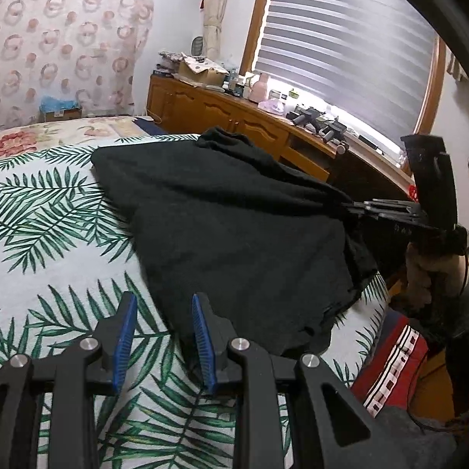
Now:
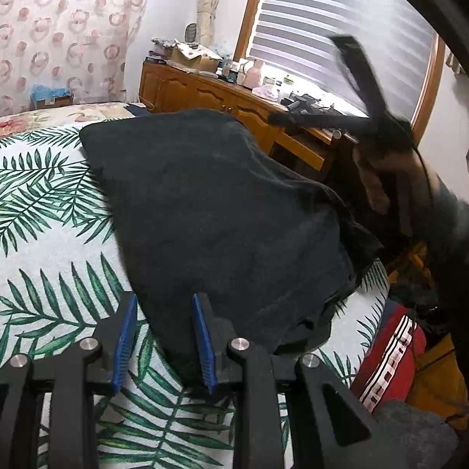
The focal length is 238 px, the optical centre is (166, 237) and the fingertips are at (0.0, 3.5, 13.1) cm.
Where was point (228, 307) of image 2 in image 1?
[235, 314]
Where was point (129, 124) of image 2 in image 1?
[146, 146]
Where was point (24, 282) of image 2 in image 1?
[54, 297]
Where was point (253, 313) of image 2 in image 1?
[259, 320]
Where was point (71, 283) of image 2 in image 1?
[99, 298]
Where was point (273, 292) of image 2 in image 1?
[278, 300]
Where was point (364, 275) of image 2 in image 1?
[364, 288]
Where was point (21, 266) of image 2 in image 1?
[50, 282]
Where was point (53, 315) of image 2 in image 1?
[83, 327]
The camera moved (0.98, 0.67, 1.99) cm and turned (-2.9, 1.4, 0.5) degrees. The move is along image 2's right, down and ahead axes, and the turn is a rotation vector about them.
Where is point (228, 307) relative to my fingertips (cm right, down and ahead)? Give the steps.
Same point in image 1: (235, 314)
Lens distortion: small
With the camera's turn undone = (235, 314) rotated by (2.9, -1.4, -0.5) degrees = (228, 300)
Disparity in y = 300 - 307 = -7 px, too small to triangulate
Depth ≈ 14.4 cm
Right of the camera ≈ 4.0 cm
Down from the camera ≈ 4.5 cm
From the fingertips = (right, down, depth) - fingertips = (4.0, 4.5, 14.4) - (0.0, 3.5, 13.1) = (4.0, 1.0, 1.3) cm
Between the fingers? maybe
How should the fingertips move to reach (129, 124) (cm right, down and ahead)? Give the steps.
Same point in image 1: (146, 146)
Lens distortion: noticeable, but triangulation still works here
With the camera's turn undone = (146, 146) rotated by (2.9, -1.4, -0.5) degrees = (139, 132)
Disparity in x = 139 - 129 = 10 px
Pixels from centre = 139 - 166 = -27 px
Depth = (focal length × move right - pixels from centre × move ahead) / disparity = (238 × 0.98 - (-27) × 1.99) / 10 = (233.24 - (-53.73)) / 10 = 286.97 / 10 = 28.7 cm
Right of the camera ≈ -4.9 cm
Down from the camera ≈ -15.0 cm
From the fingertips = (right, down, depth) - fingertips = (-4.9, -15.0, 28.7) - (0.0, 3.5, 13.1) = (-4.9, -18.5, 15.6) cm
Between the fingers? no
